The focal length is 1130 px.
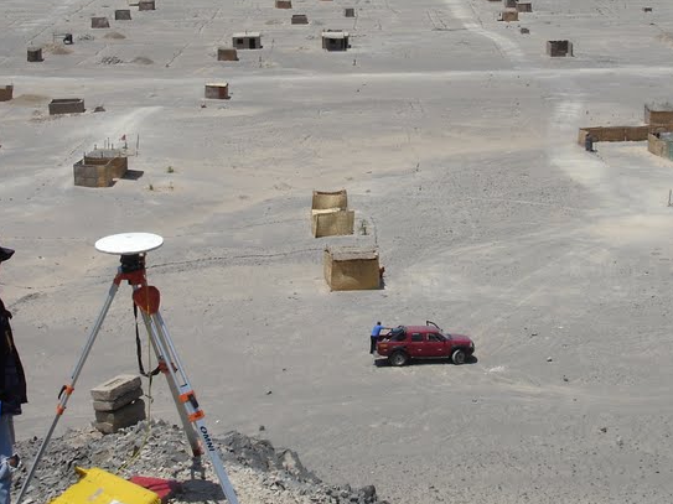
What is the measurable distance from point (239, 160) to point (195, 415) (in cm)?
1992

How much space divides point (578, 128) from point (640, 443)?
17938 millimetres

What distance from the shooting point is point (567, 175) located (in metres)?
25.4

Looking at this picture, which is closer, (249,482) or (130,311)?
(249,482)

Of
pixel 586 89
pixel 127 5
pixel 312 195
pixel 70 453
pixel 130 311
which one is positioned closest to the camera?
pixel 70 453

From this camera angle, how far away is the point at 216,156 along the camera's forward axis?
2726cm

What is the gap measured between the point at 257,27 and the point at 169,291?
29371mm

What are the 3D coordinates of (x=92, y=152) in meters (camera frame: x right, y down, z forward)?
(-5.66, -2.31, 26.25)

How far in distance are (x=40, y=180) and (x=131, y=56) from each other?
1634 cm

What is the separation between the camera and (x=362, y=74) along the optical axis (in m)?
37.4

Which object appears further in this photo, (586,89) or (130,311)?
(586,89)

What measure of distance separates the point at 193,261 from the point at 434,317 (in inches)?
190

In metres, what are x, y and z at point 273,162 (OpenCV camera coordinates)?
(-1.51, -2.13, 26.91)

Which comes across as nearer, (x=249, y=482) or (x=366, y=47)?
(x=249, y=482)

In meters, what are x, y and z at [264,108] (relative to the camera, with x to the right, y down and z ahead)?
(-2.06, -4.13, 32.31)

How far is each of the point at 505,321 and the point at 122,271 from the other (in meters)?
10.6

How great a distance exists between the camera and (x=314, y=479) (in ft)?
31.5

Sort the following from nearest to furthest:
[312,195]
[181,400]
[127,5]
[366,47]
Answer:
[181,400] → [312,195] → [366,47] → [127,5]

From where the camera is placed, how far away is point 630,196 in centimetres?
2360

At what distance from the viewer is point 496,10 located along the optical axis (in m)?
51.0

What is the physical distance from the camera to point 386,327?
16.3 m

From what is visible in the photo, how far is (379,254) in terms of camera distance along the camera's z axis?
65.6 feet

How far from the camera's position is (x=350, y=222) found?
21.1 meters
